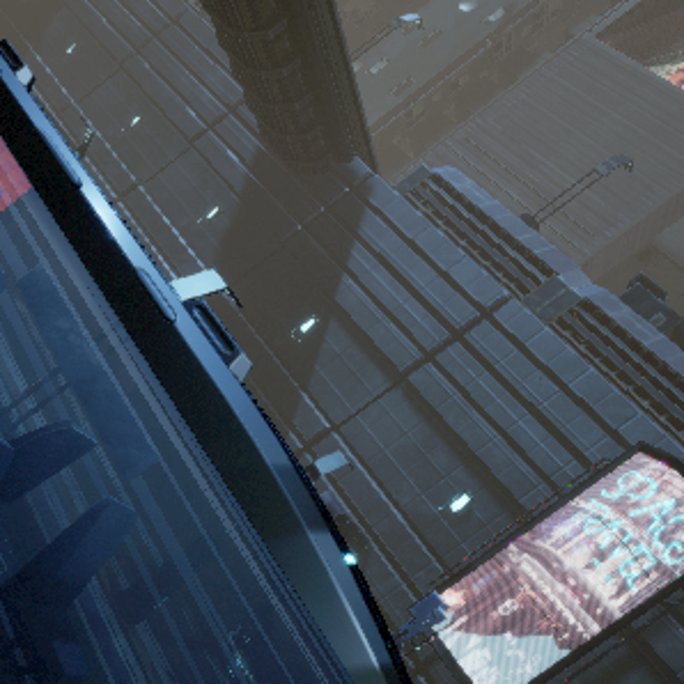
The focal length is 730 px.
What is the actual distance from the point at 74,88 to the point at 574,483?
2383 centimetres

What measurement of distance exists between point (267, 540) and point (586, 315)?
19434 mm

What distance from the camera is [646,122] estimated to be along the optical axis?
35.7m

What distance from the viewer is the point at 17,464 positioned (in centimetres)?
396

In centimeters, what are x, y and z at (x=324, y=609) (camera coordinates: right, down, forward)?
(-7, 92, 256)

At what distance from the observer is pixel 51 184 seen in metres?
3.71

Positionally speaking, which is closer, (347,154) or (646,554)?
(646,554)

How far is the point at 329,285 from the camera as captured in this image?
73.3 feet

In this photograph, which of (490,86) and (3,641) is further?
(490,86)

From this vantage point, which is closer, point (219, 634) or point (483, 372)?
point (219, 634)

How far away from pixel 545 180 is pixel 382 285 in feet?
54.1

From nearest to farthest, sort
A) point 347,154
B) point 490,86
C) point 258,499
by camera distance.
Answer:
1. point 258,499
2. point 347,154
3. point 490,86

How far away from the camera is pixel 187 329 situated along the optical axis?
3217 mm

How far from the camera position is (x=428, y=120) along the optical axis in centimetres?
4211

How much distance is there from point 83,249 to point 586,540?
55.3 feet

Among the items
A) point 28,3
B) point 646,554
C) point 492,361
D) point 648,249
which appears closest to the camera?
point 646,554

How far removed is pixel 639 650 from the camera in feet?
56.6

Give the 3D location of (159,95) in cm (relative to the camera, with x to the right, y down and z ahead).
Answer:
(-705, -946, 2742)

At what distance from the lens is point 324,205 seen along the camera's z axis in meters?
23.9

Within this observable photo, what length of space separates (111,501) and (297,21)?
58.1ft

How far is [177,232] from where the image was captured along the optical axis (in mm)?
24526

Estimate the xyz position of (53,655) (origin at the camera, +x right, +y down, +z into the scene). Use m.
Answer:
(-1.44, 1.58, 3.45)

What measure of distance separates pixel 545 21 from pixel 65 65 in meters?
27.5
